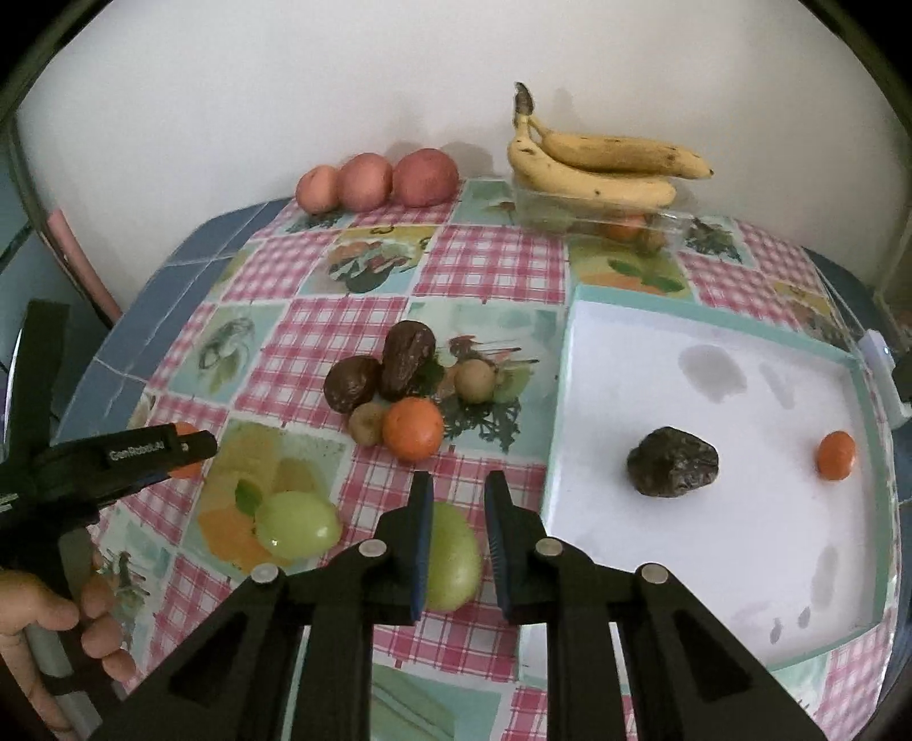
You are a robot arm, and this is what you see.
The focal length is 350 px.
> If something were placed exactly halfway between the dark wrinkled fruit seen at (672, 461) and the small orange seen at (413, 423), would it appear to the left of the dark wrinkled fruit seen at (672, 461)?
Yes.
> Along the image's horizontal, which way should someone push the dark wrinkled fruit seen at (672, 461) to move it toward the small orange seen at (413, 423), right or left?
Left.
